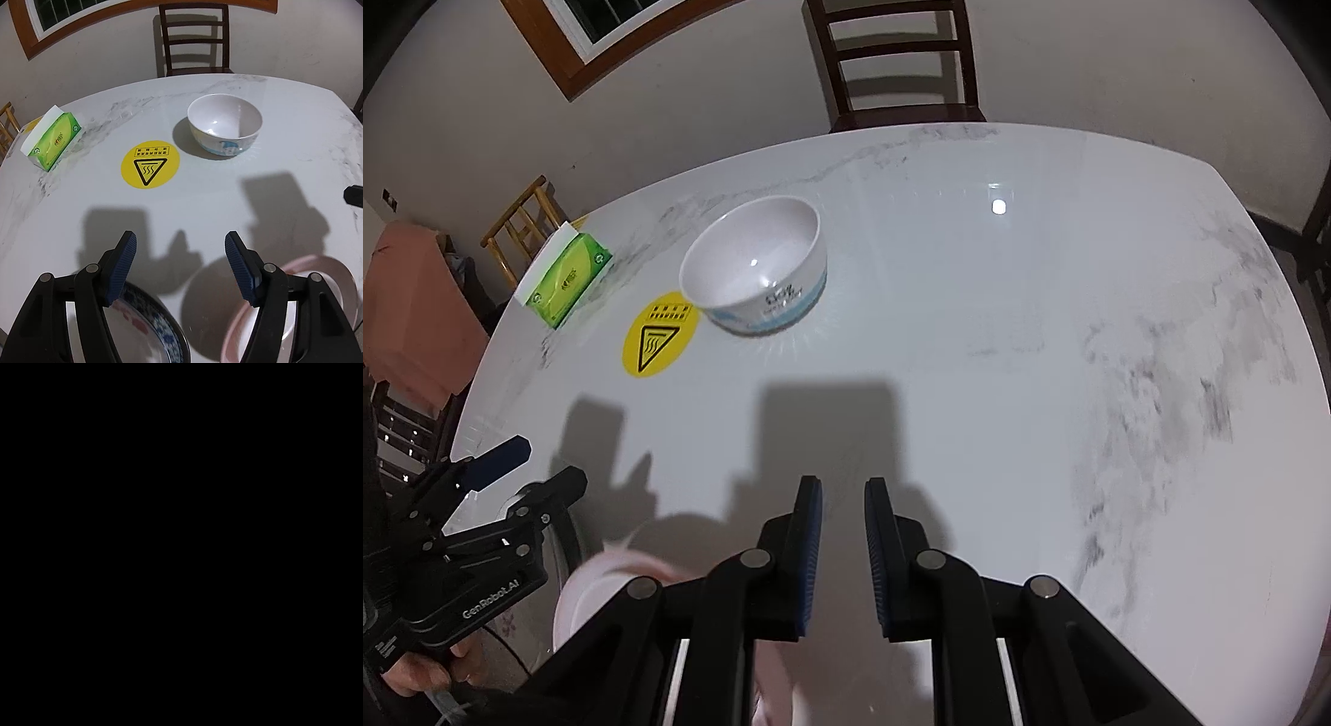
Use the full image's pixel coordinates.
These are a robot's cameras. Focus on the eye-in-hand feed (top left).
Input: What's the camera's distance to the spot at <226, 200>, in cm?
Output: about 22.9 cm
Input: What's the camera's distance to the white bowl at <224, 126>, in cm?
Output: about 30.0 cm
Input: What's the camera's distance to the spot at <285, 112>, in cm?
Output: about 32.6 cm
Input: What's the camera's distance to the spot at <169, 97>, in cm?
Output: about 37.6 cm
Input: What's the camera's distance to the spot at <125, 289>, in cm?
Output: about 15.4 cm
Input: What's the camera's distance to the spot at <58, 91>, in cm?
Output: about 81.4 cm
